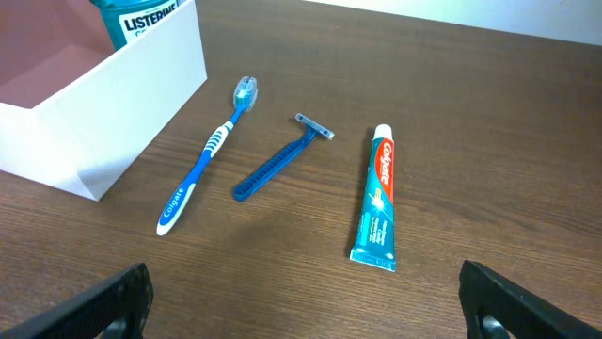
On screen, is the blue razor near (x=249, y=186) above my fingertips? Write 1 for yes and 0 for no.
1.
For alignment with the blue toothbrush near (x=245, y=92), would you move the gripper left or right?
From what I can see, left.
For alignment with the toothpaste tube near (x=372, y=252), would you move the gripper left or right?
From what I can see, right.
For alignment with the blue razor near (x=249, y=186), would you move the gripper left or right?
From what I can see, left.
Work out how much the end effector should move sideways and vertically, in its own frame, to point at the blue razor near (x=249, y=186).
It's 4.3 centimeters left and 5.4 centimeters down in the gripper's frame.
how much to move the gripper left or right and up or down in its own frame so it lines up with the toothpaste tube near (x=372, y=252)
It's 5.6 centimeters right and 8.2 centimeters down.
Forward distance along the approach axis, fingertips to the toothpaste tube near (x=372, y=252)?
Looks like 11.1 centimeters.
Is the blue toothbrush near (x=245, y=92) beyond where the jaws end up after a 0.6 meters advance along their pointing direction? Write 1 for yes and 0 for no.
0
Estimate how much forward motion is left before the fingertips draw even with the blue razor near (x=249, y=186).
Around 16.4 centimeters forward.
